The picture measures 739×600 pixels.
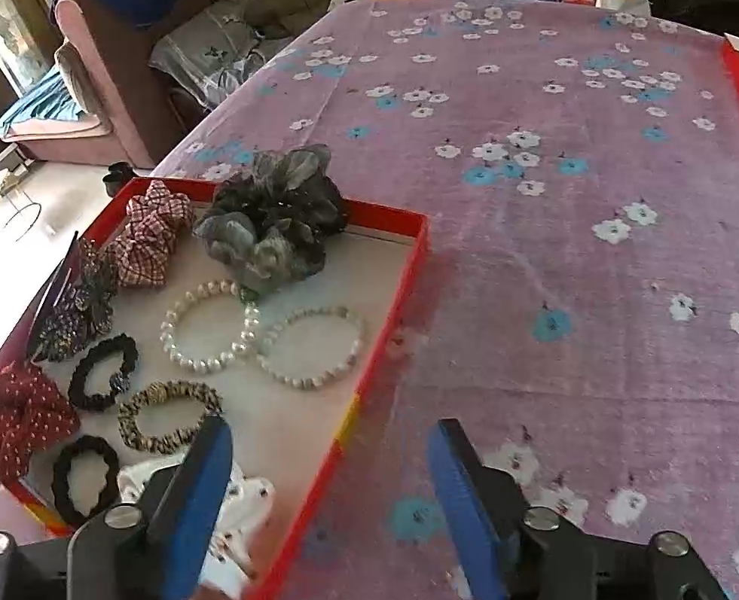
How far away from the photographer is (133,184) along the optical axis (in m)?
0.357

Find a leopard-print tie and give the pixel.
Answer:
(169, 417)

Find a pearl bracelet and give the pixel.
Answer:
(212,324)

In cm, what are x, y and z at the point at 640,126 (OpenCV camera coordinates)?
(25.3, -15.8, 35.3)

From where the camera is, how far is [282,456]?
22.9cm

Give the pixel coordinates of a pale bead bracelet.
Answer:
[313, 347]

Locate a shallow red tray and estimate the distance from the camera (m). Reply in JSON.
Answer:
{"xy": [330, 290], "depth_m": 0.289}

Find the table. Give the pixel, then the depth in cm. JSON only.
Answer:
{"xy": [602, 278], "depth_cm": 26.7}

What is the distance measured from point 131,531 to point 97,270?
27.8 centimetres

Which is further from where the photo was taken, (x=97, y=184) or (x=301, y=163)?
(x=97, y=184)

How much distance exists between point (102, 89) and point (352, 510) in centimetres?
191.1

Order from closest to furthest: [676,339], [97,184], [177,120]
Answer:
[676,339] → [177,120] → [97,184]

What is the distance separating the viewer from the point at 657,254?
0.270 meters

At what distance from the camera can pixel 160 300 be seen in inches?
11.89

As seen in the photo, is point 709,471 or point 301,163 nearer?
point 709,471

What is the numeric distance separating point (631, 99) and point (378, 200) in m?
0.291

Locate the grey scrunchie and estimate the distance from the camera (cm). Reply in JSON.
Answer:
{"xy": [274, 221], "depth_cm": 27.8}

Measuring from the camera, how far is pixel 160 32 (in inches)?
58.18

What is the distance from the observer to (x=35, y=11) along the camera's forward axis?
229.5 centimetres

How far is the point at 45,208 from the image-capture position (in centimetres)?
199.0

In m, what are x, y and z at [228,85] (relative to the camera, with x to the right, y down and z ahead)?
(-0.468, -0.738, 1.409)

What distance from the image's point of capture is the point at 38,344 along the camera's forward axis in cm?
26.5

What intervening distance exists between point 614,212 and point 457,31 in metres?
0.362
